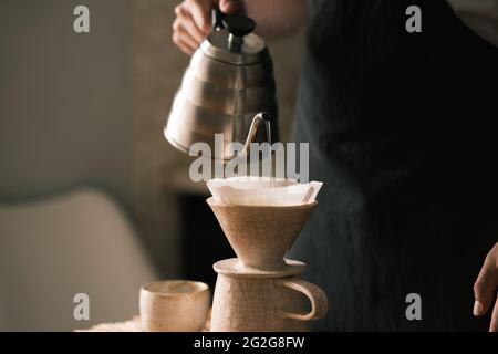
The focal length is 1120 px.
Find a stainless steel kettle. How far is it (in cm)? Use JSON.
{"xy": [225, 90], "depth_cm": 127.7}
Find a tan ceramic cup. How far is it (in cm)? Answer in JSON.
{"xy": [174, 305], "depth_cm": 125.3}
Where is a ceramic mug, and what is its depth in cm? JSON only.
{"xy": [266, 304], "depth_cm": 114.9}
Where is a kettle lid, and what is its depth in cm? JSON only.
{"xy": [235, 42], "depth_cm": 127.9}
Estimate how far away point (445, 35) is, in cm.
140.5
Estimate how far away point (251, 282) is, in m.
1.153
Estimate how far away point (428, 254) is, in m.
1.415
